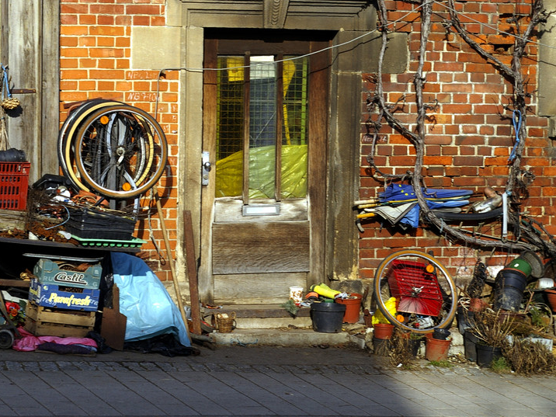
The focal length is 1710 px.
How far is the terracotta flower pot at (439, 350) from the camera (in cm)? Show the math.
Edges: (425, 343), (450, 343)
Real size ~ 20.5 cm
Size in the image = 450 - 425 = 25 px
Depth = focal length * real size / size in the image = 1710 * 20.5 / 25 = 1402.2 cm
